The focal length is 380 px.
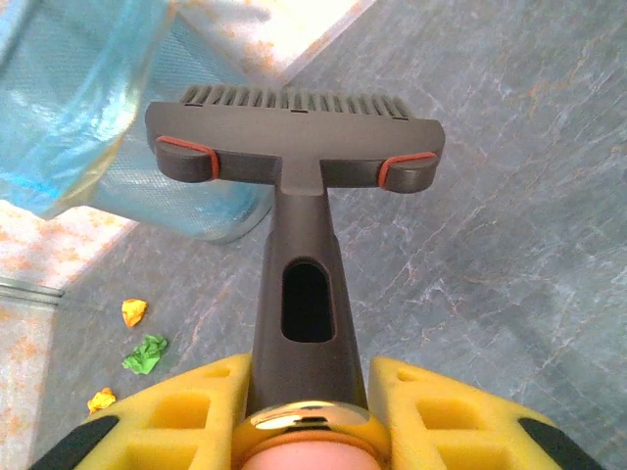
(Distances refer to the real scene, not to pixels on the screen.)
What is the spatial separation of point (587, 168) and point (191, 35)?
359mm

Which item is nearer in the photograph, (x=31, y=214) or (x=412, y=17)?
(x=412, y=17)

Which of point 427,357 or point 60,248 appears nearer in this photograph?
point 427,357

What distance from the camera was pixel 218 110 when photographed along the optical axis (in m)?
0.178

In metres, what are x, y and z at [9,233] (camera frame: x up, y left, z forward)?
(-0.003, 0.565, 0.695)

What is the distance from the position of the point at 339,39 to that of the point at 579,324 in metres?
0.428

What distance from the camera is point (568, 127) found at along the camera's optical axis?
11.12 inches

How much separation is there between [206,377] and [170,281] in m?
0.520

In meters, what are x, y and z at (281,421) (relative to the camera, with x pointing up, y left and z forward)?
(-0.033, 0.006, 0.065)

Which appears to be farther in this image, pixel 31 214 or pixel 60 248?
pixel 60 248

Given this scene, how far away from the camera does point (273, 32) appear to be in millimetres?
524

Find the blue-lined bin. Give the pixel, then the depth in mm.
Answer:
(88, 109), 296 mm

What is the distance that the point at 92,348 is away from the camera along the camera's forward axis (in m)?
0.646

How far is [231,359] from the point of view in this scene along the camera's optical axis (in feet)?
0.278

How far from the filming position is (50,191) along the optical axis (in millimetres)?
334

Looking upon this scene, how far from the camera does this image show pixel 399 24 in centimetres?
43.7

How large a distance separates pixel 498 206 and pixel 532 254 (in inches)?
1.82

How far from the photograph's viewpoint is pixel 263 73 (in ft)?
1.861
